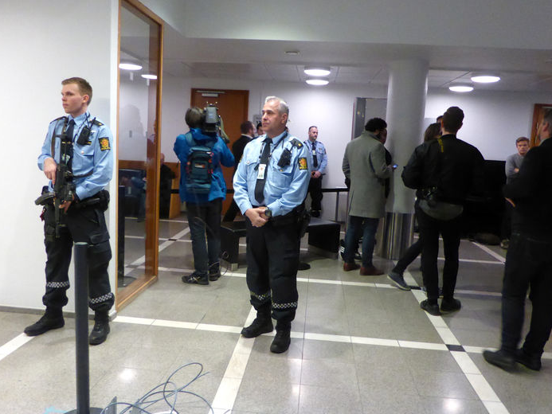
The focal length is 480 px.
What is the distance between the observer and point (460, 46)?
483 cm

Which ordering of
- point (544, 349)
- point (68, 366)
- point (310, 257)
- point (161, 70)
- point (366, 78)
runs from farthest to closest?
point (366, 78) > point (310, 257) > point (161, 70) > point (544, 349) > point (68, 366)

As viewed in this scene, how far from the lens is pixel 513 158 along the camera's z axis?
6946mm

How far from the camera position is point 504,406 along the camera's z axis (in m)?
2.49

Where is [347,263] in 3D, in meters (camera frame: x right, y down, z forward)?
(0.76, 0.60, 5.09)

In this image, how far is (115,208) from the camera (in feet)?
11.1

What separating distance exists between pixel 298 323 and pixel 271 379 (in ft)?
2.97

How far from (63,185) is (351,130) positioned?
6.53 m

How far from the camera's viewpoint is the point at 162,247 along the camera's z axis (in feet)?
19.1

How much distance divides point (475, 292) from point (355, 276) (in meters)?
1.14

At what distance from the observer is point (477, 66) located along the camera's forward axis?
19.5 feet

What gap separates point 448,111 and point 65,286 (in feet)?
9.96

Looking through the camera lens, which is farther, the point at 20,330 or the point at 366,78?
the point at 366,78

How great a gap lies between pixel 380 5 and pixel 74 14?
117 inches

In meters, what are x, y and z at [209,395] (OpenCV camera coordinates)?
(-0.34, 0.98, 2.47)

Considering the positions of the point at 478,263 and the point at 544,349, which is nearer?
the point at 544,349

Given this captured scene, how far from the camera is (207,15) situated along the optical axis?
4.88 m

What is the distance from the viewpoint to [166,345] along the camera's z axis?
3.04 metres

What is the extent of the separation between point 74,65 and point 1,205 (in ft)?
3.75

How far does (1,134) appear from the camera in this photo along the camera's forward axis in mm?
3355

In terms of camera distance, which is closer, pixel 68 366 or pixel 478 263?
pixel 68 366

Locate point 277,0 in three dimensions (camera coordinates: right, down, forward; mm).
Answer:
(16, -2082, 4805)

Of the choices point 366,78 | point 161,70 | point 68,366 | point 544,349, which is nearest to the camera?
point 68,366
